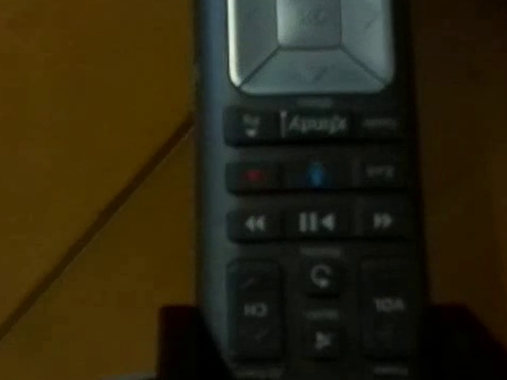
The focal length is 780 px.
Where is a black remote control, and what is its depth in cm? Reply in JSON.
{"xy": [313, 286], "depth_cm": 15.7}
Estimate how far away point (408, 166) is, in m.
0.161
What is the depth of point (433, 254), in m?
0.239
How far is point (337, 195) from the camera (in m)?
0.159
